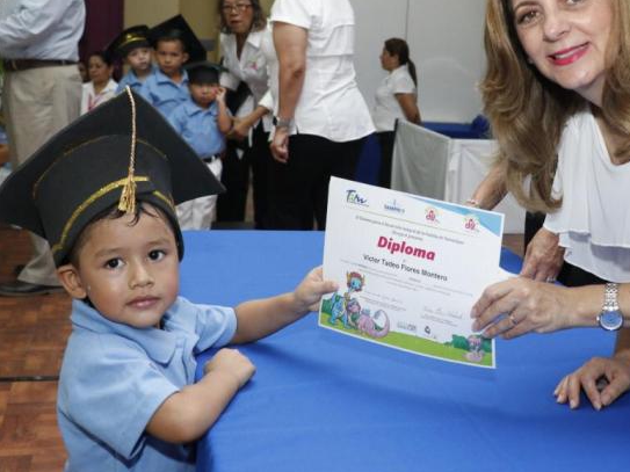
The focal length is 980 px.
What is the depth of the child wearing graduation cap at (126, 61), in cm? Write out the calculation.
Opposite edges: (133, 25), (133, 87)
Real size ≈ 34.1 cm
Size in pixels = 87 − 25 = 62 px
Distance = focal length × real size / size in pixels = 980 × 34.1 / 62 = 539.0 cm
